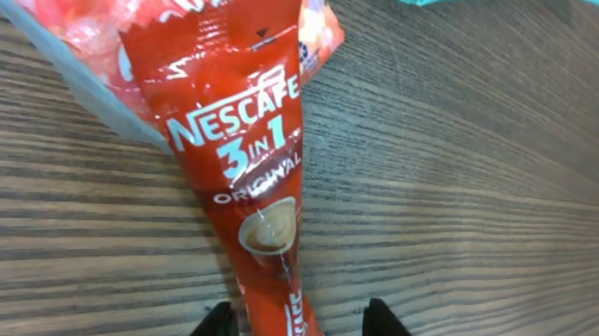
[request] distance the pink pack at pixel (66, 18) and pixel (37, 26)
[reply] around 0.6 cm
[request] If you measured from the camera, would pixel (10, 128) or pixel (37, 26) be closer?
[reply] pixel (37, 26)
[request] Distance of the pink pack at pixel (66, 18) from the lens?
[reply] around 6.7 cm
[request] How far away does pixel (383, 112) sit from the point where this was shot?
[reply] around 15.4 cm
